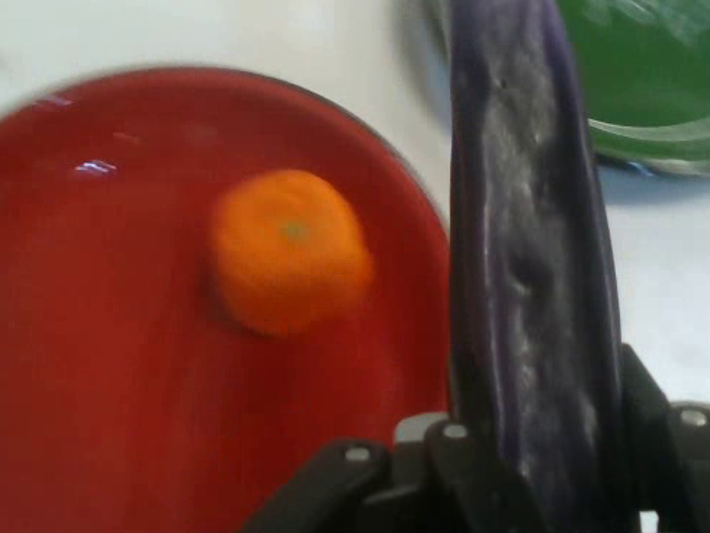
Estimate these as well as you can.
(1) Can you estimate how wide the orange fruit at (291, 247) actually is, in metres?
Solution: 0.060 m.
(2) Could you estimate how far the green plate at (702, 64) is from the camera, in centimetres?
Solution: 41.9 cm.
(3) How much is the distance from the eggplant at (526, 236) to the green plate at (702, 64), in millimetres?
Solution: 291 mm.
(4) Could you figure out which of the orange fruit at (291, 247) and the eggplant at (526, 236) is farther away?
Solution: The orange fruit.
